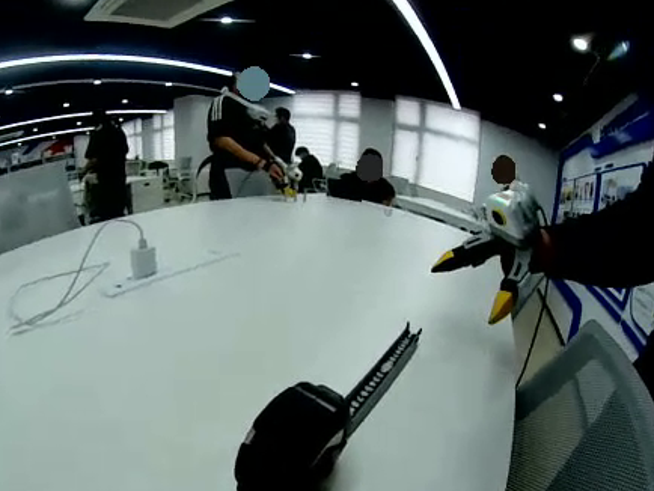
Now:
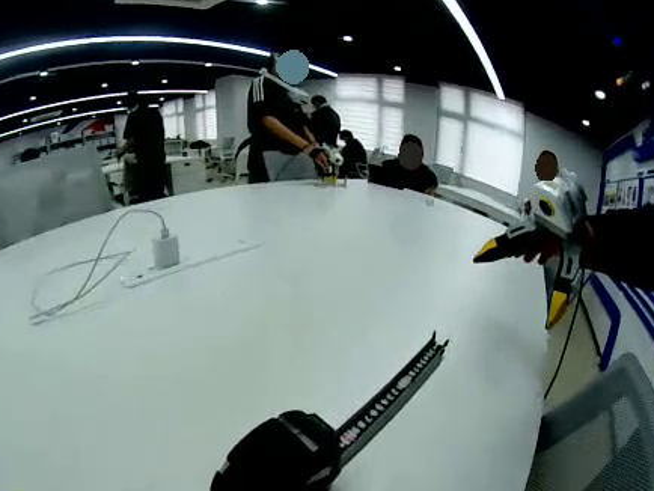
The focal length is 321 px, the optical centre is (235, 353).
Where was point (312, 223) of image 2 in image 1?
[279, 235]
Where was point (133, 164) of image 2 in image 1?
[94, 185]
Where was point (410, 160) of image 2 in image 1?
[370, 172]
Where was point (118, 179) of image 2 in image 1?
[79, 200]
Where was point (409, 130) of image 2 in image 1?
[366, 144]
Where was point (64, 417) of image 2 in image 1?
[60, 420]
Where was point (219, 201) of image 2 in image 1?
[191, 214]
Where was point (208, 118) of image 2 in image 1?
[166, 138]
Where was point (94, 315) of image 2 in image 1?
[78, 323]
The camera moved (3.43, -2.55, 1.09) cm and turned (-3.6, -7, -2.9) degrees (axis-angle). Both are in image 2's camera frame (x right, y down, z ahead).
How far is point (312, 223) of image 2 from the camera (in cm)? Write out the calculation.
Match in image 1: (279, 235)
Lens distortion: too large to triangulate
Estimated depth: about 77.2 cm
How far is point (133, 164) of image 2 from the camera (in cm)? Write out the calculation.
Match in image 1: (94, 185)
Lens distortion: too large to triangulate
Estimated depth: about 248.2 cm
